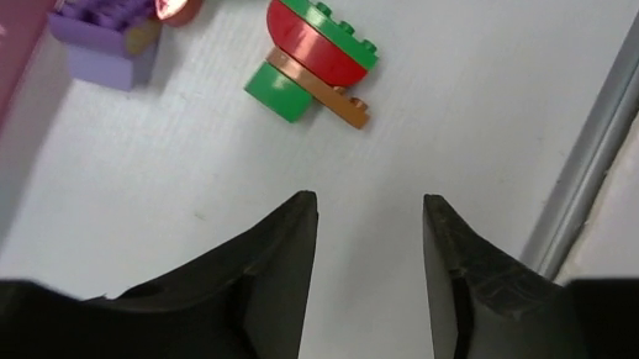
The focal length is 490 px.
Query: To crop the green lego seen at 316,15 out of this picture while leaving the purple lego seen at 111,21 in, which edge, left or right, should the crop come from?
Options: right | left
Result: right
Query: For a viewer looking at a mirror reflection of this photo, which item sits on the left-hand side, the purple lego seen at 111,21 or the green lego seen at 316,15?
Options: the purple lego | the green lego
Result: the green lego
